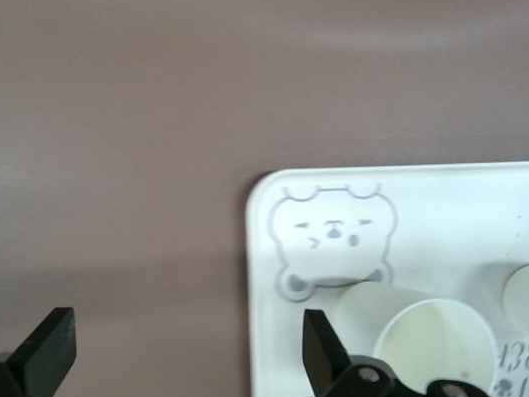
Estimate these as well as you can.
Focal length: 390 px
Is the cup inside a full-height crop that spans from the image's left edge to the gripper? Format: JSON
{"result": "no"}
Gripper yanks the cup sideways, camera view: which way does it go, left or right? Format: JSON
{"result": "left"}
